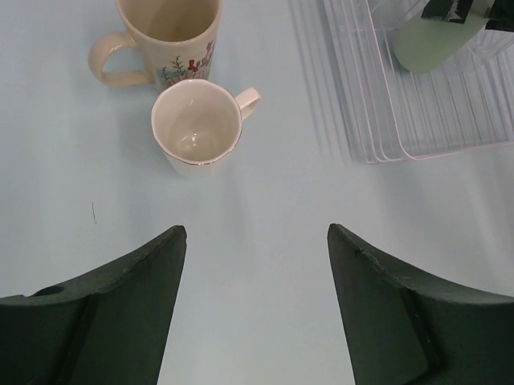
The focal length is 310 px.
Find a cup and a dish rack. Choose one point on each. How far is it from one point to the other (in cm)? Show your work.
Cup: pixel (173, 32), depth ≈ 36.5 cm
Dish rack: pixel (402, 114), depth ≈ 46.4 cm
Gap in the image plane ≈ 32.1 cm
Depth gap = 46.4 - 36.5 = 9.9 cm
Total distance = √(gap in the image plane² + depth gap²) = √(32.1² + 9.9²) = 33.6 cm
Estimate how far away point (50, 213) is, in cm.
35.6
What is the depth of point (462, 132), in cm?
47.9
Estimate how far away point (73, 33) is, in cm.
38.9
